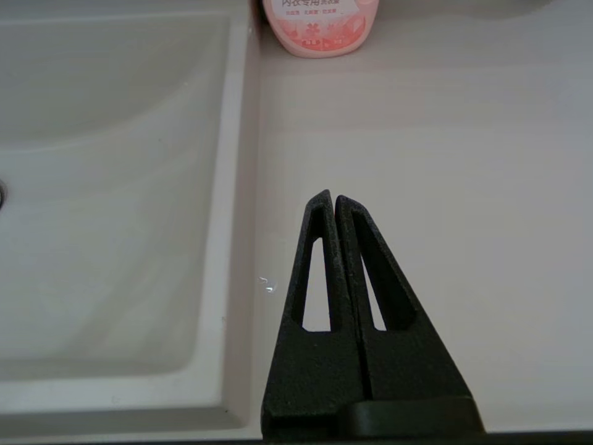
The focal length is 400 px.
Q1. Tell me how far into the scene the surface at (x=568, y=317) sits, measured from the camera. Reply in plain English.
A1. Looks like 20.4 centimeters.

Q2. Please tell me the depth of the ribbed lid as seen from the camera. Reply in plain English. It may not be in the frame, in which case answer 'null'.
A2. null

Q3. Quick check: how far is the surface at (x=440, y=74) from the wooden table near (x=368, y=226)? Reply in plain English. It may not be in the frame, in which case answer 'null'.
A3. null

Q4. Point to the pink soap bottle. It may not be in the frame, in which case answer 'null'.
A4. (x=315, y=25)

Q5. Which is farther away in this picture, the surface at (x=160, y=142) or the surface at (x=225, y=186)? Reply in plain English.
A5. The surface at (x=160, y=142) is further.

